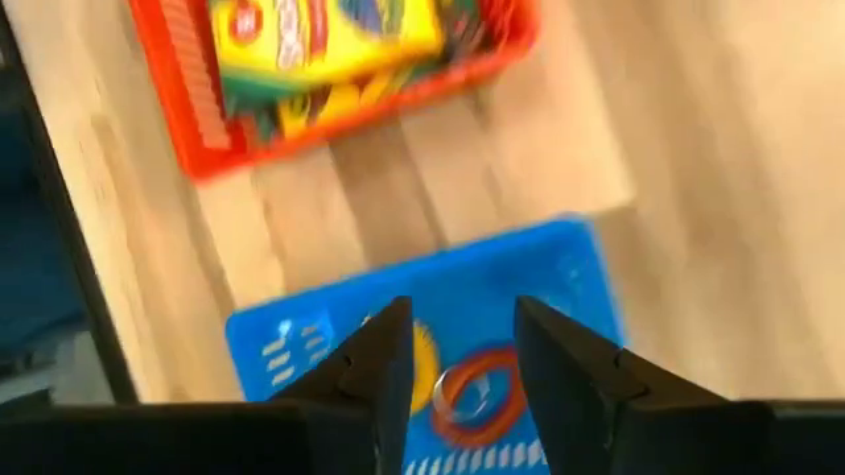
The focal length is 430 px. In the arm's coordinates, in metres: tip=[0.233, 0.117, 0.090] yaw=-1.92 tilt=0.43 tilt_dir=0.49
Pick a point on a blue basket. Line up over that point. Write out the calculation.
Blue basket: pixel (538, 261)
Spot straight below the gripper: (520, 261)
Error right in the picture ≈ 0.007 m
Error up in the picture ≈ 0.001 m
Picture right, in the arm's axes = (cos(yaw), sin(yaw)) = (cos(-1.92), sin(-1.92)) = (-0.342, -0.940)
Picture up, in the arm's axes = (-sin(yaw), cos(yaw)) = (0.940, -0.342)
Move = error right × picture right + error up × picture up = 0.007 × (-0.342, -0.940) + 0.001 × (0.940, -0.342) = (-0.001, -0.007) m
New position = tip + move = (0.233, 0.117) + (-0.001, -0.007) = (0.232, 0.110) m
Distance to move = √((-0.001)² + (-0.007)²) = 0.007 m
Lined up to begin with (within 0.02 m)? 0.007 < 0.02, so yes
